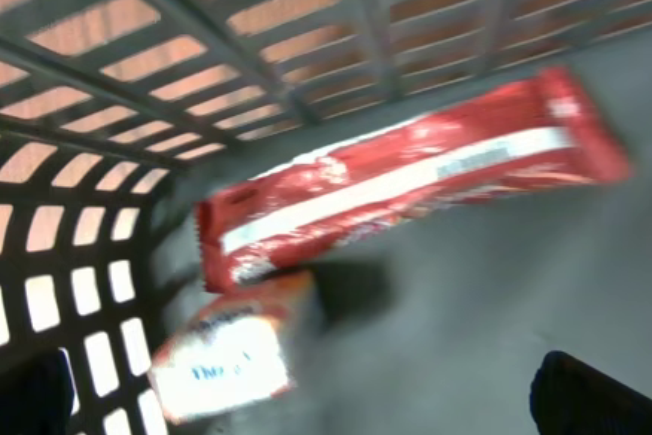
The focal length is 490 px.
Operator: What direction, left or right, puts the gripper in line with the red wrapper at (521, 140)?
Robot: With the gripper as reference, the red wrapper at (521, 140) sits to the right.
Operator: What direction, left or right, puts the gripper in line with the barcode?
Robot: With the gripper as reference, the barcode sits to the right.
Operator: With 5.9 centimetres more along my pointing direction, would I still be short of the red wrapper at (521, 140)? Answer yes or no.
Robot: yes
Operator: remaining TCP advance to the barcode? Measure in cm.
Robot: For the fingertips to be even with the barcode, the arm must advance 10.2 centimetres.
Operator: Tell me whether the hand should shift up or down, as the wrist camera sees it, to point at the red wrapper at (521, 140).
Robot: Aiming the end effector at the red wrapper at (521, 140) requires, in the camera image, a move up.
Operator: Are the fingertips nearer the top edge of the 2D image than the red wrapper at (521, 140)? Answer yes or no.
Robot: No.
